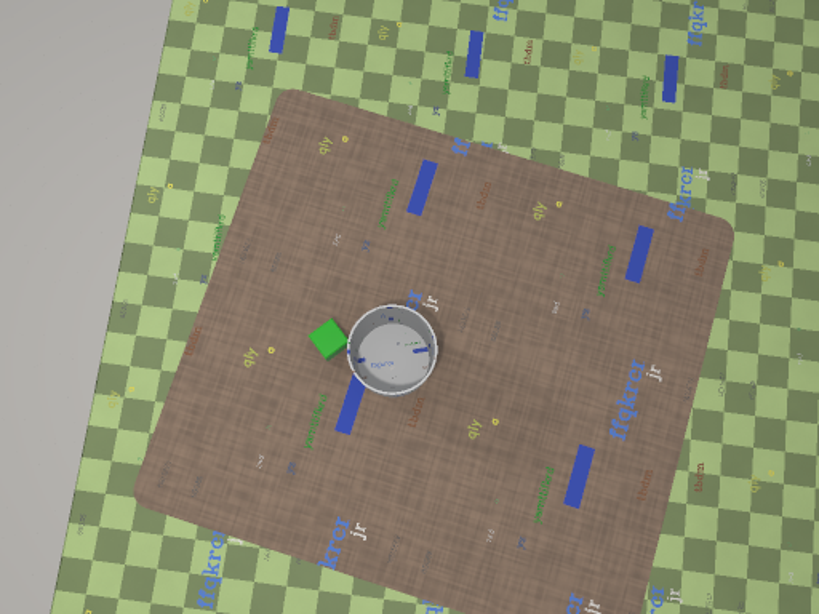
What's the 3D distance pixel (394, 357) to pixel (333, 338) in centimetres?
5.2
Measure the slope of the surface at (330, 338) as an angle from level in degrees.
0
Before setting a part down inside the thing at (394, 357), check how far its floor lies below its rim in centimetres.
7.3
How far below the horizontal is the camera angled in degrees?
81
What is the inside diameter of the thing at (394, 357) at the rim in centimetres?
5.9
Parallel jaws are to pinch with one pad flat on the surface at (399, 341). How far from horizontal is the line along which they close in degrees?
90
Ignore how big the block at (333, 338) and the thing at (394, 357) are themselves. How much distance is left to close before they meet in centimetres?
0.5
